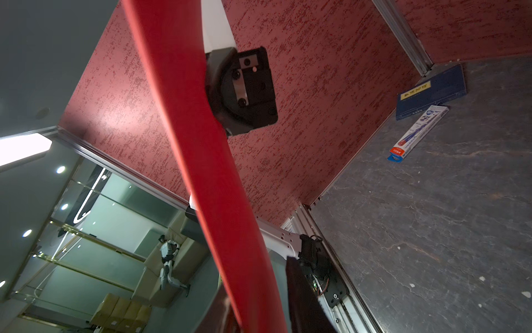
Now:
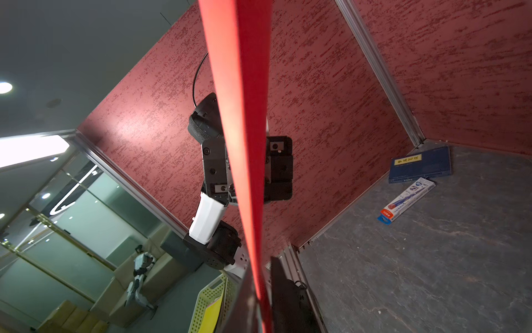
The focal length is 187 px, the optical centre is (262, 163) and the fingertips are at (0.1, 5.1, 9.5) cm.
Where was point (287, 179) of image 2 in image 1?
[268, 101]
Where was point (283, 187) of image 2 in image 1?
[265, 109]
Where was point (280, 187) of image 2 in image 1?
[262, 110]
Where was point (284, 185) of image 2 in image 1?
[266, 106]
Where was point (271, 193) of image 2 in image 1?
[253, 118]
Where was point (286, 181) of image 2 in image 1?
[267, 101]
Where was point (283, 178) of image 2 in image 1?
[264, 99]
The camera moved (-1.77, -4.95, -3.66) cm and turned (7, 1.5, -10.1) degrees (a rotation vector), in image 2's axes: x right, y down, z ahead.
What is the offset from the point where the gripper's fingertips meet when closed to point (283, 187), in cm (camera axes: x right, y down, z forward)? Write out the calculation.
Same point in image 1: (265, 109)
Lens distortion: small, but non-square pixels can throw off triangulation
Estimated depth ≈ 21.2 cm
Right of the camera = (x − centre x) × depth / focal length = (283 − 262) × 21.2 / 187 = 2.4 cm
Down from the camera = (y − centre y) × depth / focal length = (187 − 163) × 21.2 / 187 = 2.7 cm
Offset = (right, down, depth) − fingertips = (2.4, 2.7, 21.2) − (0.1, 5.1, 9.5) = (2.3, -2.4, 11.7) cm
Is that point where the fingertips would close? no
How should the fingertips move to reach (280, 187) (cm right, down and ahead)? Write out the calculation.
Same point in image 1: (262, 110)
Lens distortion: small, but non-square pixels can throw off triangulation
Estimated depth ≈ 21.1 cm
Right of the camera ≈ 2.0 cm
Down from the camera ≈ 2.5 cm
Offset = (right, down, depth) − fingertips = (2.0, 2.5, 21.1) − (0.1, 5.1, 9.5) = (1.9, -2.6, 11.6) cm
Is that point where the fingertips would close? no
